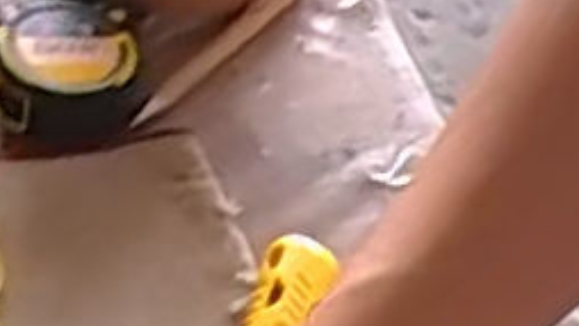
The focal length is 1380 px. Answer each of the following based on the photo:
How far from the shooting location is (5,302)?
549mm

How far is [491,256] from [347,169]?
0.221m

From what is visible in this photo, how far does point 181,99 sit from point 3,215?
10.8 cm

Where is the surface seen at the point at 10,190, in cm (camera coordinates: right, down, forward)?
(-11.8, 1.2, 57.8)

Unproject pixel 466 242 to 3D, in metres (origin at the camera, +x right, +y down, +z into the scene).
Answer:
(0.050, 0.022, 0.397)

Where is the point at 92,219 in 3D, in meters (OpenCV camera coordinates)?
(-0.083, 0.024, 0.581)

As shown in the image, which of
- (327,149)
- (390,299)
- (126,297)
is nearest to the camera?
(390,299)

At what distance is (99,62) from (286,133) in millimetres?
92

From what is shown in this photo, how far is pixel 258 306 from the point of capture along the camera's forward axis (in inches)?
21.67

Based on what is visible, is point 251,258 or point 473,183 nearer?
point 473,183

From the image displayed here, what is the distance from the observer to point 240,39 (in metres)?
0.660

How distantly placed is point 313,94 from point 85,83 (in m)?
0.113

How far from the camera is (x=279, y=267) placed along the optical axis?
0.564 metres

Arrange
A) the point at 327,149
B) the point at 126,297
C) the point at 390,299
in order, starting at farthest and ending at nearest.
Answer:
the point at 327,149 → the point at 126,297 → the point at 390,299

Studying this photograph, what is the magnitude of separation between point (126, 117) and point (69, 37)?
44 millimetres

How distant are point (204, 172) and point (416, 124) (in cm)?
10.3

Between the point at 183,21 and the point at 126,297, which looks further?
the point at 183,21

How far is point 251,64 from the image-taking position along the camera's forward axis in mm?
653

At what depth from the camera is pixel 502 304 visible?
0.405 metres

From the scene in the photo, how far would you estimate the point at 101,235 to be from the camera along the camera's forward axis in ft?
1.896

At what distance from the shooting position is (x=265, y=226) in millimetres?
594

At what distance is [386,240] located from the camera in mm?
407
